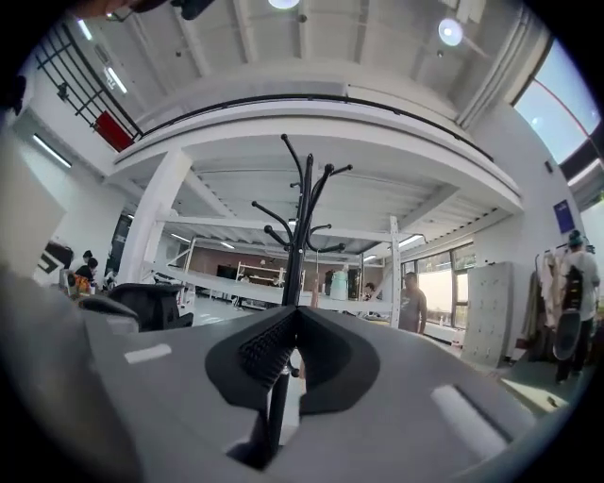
- Is the spot at pixel (246, 241) set back farther from the camera than the rack at (300, 240)? Return a boolean.
- true
- Is the spot at pixel (427, 220) further back in the scene than the spot at pixel (209, 123)? Return a boolean.
- true
- How much distance lies between the rack at (300, 240) and the spot at pixel (288, 122), point to point? Tell me briefly.
- Around 1.22 meters, point to point.
- What depth would a depth sensor at the camera report for the spot at pixel (222, 175)? Tell me briefly.
- Approximately 1.95 meters.
- I wonder if the spot at pixel (376, 215) is further away from the camera than the spot at pixel (288, 122). Return a boolean.
- true
- What is the depth value of the spot at pixel (385, 122)? Answer in a sentence.
- The camera is 0.97 meters from the spot at pixel (385, 122).
- I want to know how far the spot at pixel (427, 220) is from the spot at pixel (222, 175). Tell me briefly.
- About 3.95 meters apart.
